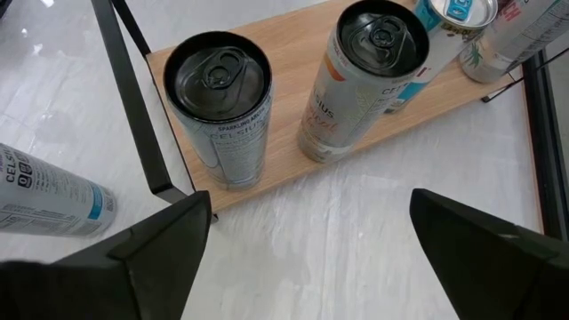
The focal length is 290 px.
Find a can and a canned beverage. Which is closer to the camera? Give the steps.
Can: pixel (54, 204), depth ≈ 21.4 cm
Canned beverage: pixel (218, 79), depth ≈ 14.6 cm
Compare the depths: 14.6 < 21.4
Closer: canned beverage
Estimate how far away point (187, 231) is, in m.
0.083
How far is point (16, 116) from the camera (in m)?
0.334
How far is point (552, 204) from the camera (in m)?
0.349
